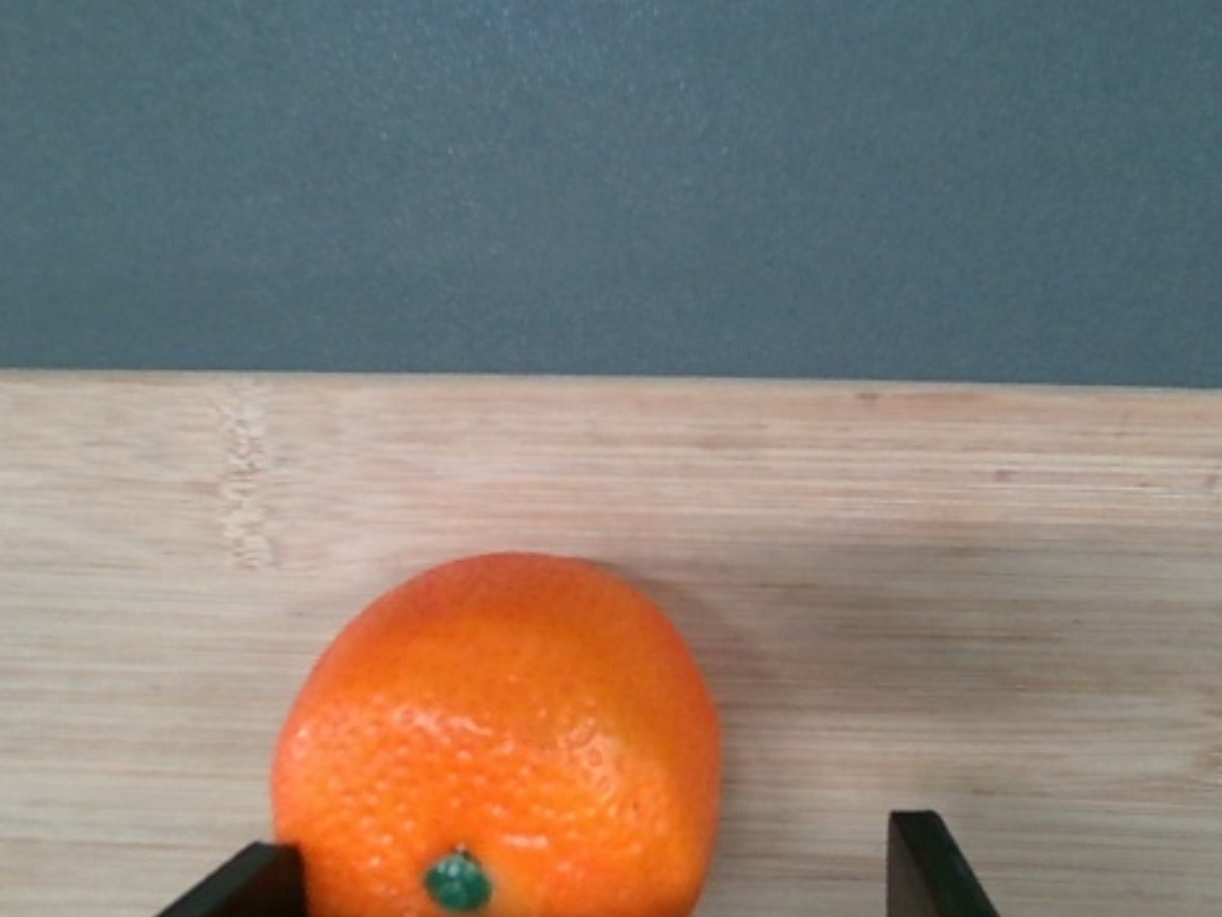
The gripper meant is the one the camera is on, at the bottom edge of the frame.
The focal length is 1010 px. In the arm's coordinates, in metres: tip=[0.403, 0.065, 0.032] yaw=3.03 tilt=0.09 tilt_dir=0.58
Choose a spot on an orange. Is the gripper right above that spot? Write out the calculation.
Orange: pixel (501, 759)
Going straight down, the gripper lands at: (598, 879)
Error right in the image ≈ -0.008 m
Error up in the image ≈ 0.032 m
Image right, in the arm's axes = (cos(yaw), sin(yaw)) = (cos(3.03), sin(3.03)) = (-0.994, 0.111)
Image up, in the arm's axes = (-sin(yaw), cos(yaw)) = (-0.111, -0.994)
Move = error right × image right + error up × image up = -0.008 × (-0.994, 0.111) + 0.032 × (-0.111, -0.994) = (0.004, -0.033) m
New position = tip + move = (0.403, 0.065) + (0.004, -0.033) = (0.407, 0.032) m
Length of the move = √(0.004² + (-0.033)²) = 0.033 m
Lined up (within 0.02 m)? 0.033 ≥ 0.02, so no
